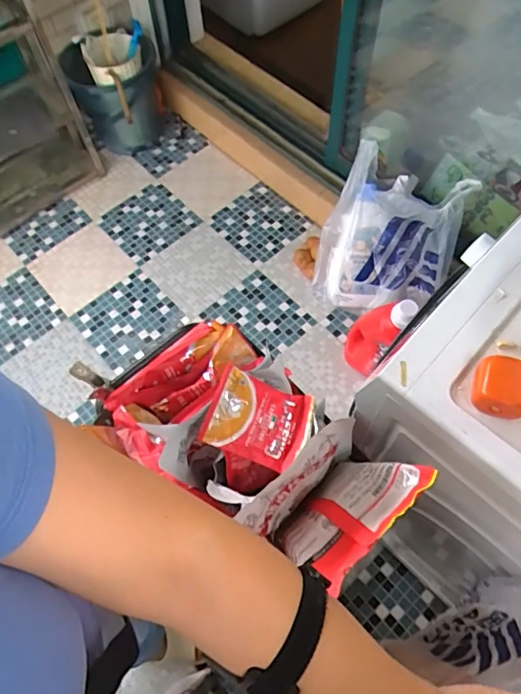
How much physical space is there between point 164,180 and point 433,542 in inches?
62.84

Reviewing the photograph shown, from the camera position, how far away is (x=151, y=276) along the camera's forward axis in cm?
174.2

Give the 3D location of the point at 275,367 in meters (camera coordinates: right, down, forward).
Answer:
(0.017, 0.022, 0.542)

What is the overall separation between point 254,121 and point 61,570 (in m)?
1.90

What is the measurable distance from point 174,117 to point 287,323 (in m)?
1.05

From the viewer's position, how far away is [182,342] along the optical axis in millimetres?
762

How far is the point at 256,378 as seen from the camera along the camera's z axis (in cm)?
55.1

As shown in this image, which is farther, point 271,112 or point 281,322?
point 271,112

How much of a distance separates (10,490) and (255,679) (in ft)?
0.69

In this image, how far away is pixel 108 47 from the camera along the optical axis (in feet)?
5.54

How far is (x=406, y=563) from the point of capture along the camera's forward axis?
1.21m

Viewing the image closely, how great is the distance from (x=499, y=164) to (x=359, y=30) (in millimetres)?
520

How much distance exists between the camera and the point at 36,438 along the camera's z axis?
230 mm

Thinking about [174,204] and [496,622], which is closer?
[496,622]

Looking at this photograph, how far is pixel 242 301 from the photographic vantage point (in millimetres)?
1656

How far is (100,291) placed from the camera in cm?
173.4

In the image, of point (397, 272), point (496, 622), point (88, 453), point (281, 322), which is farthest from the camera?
point (281, 322)

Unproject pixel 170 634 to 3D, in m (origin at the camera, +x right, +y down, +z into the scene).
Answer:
(-0.206, 0.656, 1.111)

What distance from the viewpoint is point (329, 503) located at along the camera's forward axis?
0.58m

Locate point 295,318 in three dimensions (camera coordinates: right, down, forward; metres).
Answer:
(0.115, -0.093, 1.614)

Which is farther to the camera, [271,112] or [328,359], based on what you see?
[271,112]

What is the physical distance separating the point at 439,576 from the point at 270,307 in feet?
3.02

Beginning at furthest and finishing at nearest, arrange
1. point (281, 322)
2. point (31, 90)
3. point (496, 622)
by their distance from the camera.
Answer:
point (31, 90) > point (281, 322) > point (496, 622)
